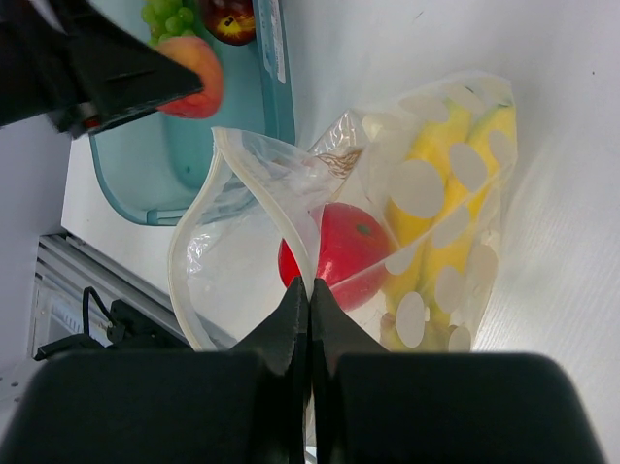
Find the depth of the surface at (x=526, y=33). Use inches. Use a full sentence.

From where the picture was taken, the surface at (x=526, y=33) is about 11.9 inches away.

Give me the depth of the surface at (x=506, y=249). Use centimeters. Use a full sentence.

The surface at (x=506, y=249) lies at roughly 32.5 centimeters from the camera.

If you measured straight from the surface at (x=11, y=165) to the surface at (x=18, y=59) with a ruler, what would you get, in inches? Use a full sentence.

The segment joining the surface at (x=11, y=165) and the surface at (x=18, y=59) has a length of 17.7 inches.

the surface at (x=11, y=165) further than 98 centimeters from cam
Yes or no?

No.

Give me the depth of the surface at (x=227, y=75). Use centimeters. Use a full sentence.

In this image, the depth of the surface at (x=227, y=75) is roughly 43.8 centimeters.

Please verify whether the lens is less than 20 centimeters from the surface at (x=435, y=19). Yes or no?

No.

